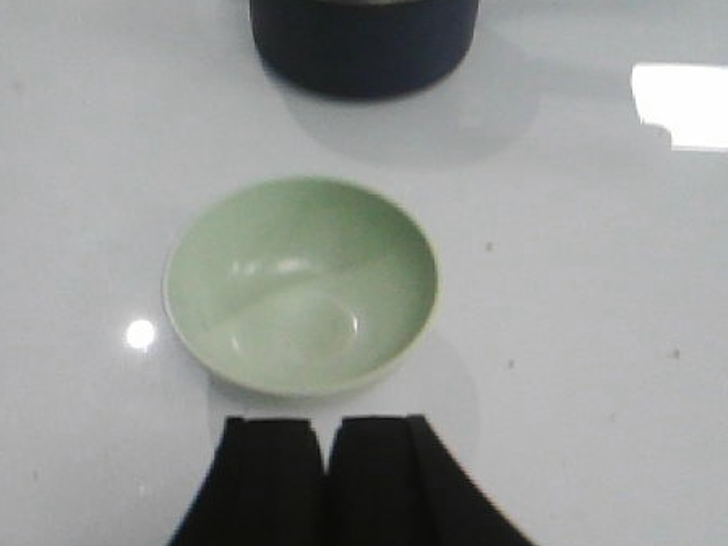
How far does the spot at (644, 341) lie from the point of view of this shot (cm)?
44.1 cm
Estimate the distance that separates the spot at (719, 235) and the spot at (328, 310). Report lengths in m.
0.236 m
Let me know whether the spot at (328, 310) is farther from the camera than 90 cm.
no
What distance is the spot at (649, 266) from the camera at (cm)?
47.2 cm
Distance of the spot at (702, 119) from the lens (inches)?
21.7 in
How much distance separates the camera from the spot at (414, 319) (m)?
0.400 m
